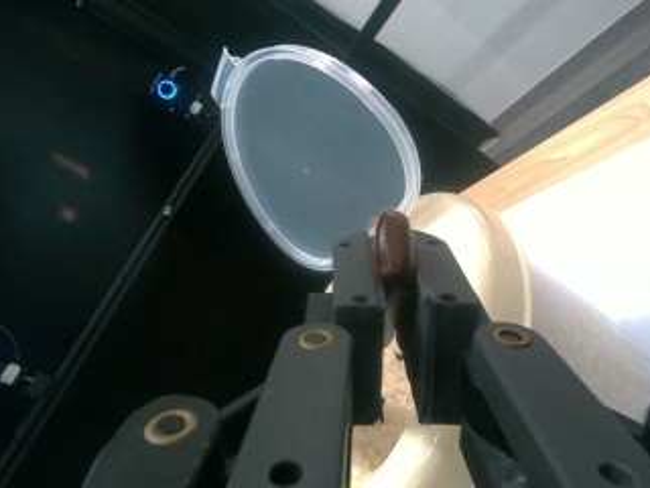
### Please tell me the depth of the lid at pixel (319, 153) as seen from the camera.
10.0 inches

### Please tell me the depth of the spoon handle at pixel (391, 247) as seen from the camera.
3.6 inches

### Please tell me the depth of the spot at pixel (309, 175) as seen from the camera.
10.7 inches

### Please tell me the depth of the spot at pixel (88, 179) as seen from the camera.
48.2 inches

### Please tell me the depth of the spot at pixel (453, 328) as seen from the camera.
3.0 inches

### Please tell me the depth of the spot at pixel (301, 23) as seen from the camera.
53.2 inches

